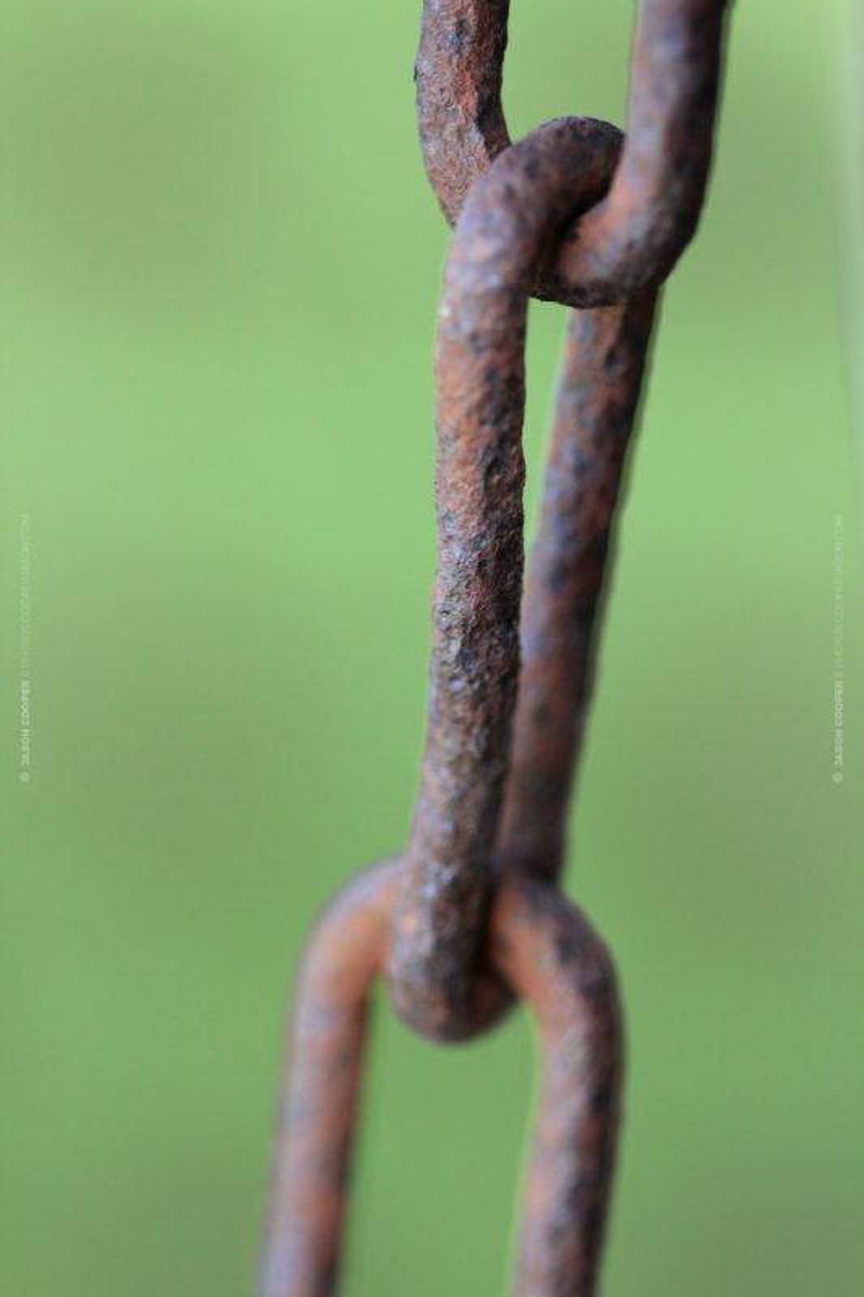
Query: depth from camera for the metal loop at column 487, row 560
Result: 12.7 centimeters
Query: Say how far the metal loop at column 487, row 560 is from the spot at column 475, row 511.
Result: 0.3 centimeters
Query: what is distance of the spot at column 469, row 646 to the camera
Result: 13.0 centimeters
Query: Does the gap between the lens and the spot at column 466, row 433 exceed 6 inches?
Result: no
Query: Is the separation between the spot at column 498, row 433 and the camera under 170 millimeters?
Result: yes
